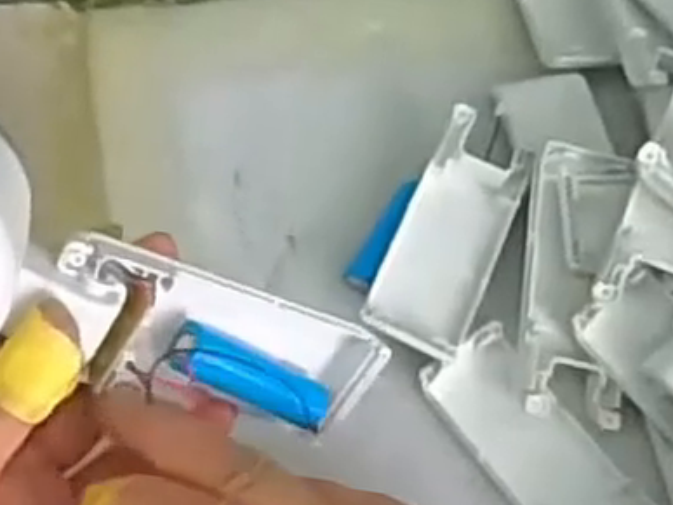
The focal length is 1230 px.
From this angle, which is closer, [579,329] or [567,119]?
[579,329]

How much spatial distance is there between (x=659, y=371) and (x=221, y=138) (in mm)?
191

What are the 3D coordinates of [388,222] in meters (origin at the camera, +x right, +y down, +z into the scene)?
(0.020, -0.012, 0.490)

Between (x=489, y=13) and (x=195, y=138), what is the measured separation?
142mm

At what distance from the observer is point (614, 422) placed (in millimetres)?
477

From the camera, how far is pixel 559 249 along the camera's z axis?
482 mm

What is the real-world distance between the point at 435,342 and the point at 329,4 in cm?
16.6

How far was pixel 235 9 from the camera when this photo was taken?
0.532 m

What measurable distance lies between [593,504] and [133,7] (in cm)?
27.1

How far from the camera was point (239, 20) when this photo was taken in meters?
0.529

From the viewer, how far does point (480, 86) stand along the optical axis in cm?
53.3

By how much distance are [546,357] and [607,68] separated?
0.441ft

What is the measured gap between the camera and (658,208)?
475mm

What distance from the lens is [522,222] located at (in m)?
0.493

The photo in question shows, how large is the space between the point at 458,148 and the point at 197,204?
106mm

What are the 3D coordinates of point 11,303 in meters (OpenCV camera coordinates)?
(-0.076, 0.012, 0.284)

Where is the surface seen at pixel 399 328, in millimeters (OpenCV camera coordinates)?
(22, 28, 461)

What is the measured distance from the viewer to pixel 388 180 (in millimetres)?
513

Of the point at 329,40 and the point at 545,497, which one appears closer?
the point at 545,497

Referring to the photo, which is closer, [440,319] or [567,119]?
[440,319]

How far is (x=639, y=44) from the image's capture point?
515 mm
